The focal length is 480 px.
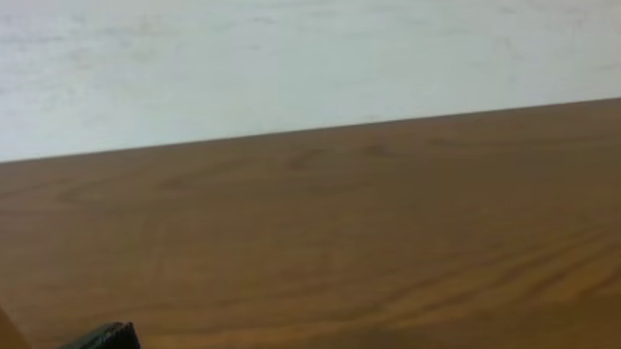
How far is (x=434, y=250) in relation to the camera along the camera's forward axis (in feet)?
1.285

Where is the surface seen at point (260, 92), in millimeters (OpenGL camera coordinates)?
(-58, 100, -603)

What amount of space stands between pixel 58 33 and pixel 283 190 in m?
0.296

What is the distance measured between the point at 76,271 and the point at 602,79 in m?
0.666

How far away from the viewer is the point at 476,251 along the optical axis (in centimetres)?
38.3

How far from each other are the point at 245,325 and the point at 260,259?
0.244ft

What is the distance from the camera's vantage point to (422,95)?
61.9cm

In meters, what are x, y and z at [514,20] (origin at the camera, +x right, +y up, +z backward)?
(0.257, 0.195, -0.582)

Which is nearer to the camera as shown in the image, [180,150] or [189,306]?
[189,306]

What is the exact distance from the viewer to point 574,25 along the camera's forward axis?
0.589m

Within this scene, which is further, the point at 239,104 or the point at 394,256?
the point at 239,104

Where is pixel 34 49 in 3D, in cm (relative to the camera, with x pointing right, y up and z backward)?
(-29.4, 13.4, -55.8)

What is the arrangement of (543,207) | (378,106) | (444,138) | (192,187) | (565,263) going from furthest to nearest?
(378,106)
(444,138)
(192,187)
(543,207)
(565,263)

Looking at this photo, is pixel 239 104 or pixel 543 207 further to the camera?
pixel 239 104

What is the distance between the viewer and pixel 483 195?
0.457 m

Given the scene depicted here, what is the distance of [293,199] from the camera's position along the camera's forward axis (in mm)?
486

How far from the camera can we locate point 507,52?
1.968 feet

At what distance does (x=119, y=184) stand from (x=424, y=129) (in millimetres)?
360

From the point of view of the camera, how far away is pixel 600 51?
60.7 centimetres

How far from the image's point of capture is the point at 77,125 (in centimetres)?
60.0

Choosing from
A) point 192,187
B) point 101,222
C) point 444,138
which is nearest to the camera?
point 101,222

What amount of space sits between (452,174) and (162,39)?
13.89 inches

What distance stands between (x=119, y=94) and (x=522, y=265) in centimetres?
47.3
